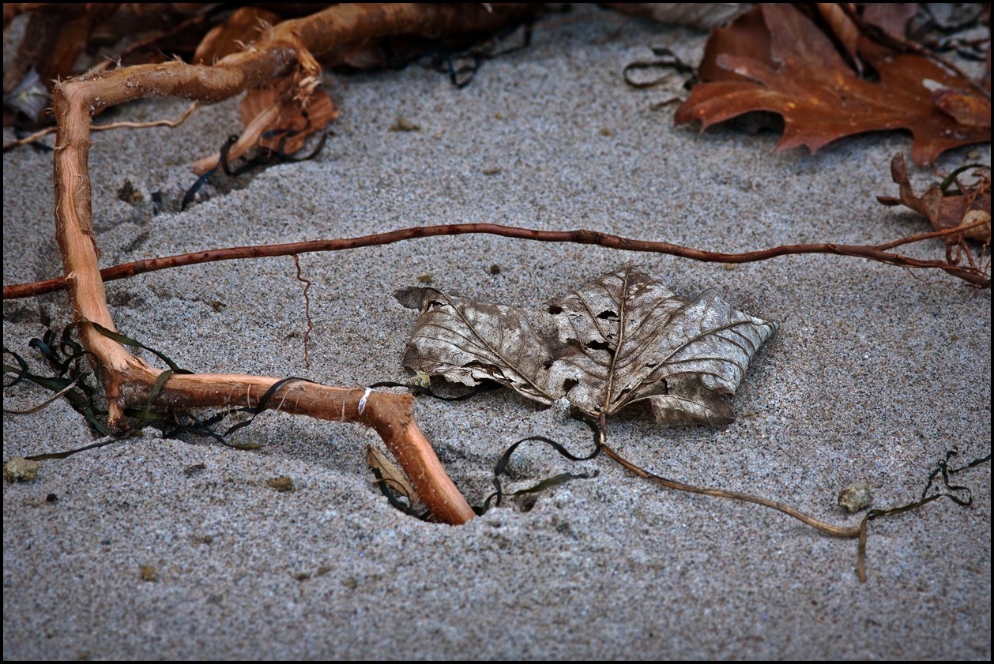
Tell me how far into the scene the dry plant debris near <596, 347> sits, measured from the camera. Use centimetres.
38.0 cm
